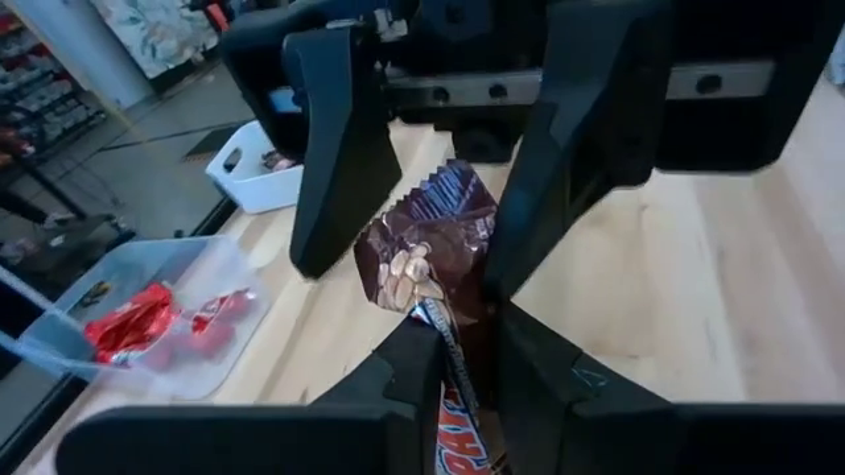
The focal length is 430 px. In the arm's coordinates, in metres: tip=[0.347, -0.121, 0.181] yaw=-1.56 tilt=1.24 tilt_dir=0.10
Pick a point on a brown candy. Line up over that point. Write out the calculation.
Brown candy: pixel (429, 251)
Going straight down, the gripper lands at: (465, 316)
Gap right in the picture ≈ -0.003 m
Gap up in the picture ≈ 0.000 m
Picture right, in the arm's axes = (cos(yaw), sin(yaw)) = (cos(-1.56), sin(-1.56)) = (0.011, -1.000)
Picture up, in the arm's axes = (-sin(yaw), cos(yaw)) = (1.000, 0.011)
Move = gap right * picture right + gap up * picture up = -0.003 * (0.011, -1.000) + 0.000 * (1.000, 0.011) = (0.000, 0.003) m
Target = tip + move = (0.347, -0.121) + (0.000, 0.003) = (0.347, -0.118) m
Length of the move = sqrt(0.000^2 + 0.003^2) = 0.003 m
Lined up already (within 0.02 m)? 0.003 < 0.02, so yes
